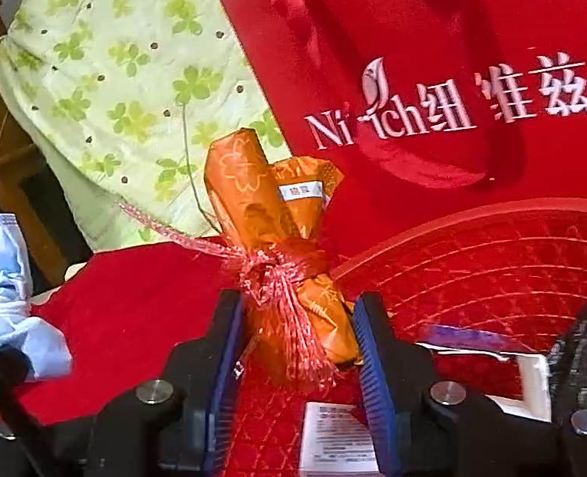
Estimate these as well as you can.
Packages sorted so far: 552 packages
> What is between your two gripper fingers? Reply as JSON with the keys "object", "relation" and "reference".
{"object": "orange wrapped package", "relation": "between", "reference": "gripper fingers"}
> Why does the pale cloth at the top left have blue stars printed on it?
The pale cloth doesn't have blue stars on it; it has a green leafy clover pattern.
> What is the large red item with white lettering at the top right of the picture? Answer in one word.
Bag
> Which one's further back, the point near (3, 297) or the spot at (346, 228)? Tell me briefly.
It would be the spot at (346, 228).
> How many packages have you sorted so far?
I have sorted 552 packages so far.
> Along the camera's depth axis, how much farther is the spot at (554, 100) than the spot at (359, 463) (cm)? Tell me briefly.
Around 3.4 cm deeper.
